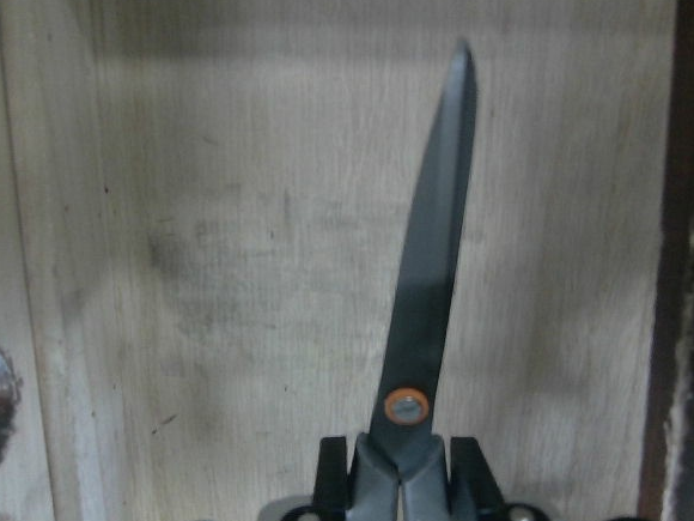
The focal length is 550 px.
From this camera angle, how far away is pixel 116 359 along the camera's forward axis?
21.2 cm

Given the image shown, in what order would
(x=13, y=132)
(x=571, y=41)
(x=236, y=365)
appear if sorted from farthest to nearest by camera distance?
1. (x=236, y=365)
2. (x=571, y=41)
3. (x=13, y=132)

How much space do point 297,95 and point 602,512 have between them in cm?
20.5

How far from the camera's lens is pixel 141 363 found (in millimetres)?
215

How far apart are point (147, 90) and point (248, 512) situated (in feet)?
0.551

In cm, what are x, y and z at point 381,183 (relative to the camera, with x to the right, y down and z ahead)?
(1.2, -2.7, 19.8)

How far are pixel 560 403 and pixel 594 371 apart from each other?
0.018m

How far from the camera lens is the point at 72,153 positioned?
180mm

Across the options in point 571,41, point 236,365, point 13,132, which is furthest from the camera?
point 236,365

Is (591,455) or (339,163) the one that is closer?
(339,163)

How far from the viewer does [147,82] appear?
19.3 cm

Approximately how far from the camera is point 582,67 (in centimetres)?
18.9

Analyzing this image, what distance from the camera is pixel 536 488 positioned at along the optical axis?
0.223 metres

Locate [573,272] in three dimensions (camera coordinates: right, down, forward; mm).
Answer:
(84, 4, 204)

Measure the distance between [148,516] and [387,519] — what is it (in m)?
0.134

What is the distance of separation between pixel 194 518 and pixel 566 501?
153 mm

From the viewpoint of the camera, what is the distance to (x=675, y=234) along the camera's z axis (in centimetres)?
12.1

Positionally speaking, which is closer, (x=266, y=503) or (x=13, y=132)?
(x=13, y=132)

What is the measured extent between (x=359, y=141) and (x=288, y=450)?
4.87 inches

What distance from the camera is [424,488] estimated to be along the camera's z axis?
141mm

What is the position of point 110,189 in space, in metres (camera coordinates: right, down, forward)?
(-0.085, -0.025, 0.201)

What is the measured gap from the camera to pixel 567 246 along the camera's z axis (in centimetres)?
20.2

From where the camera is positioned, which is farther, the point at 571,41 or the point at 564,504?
the point at 564,504
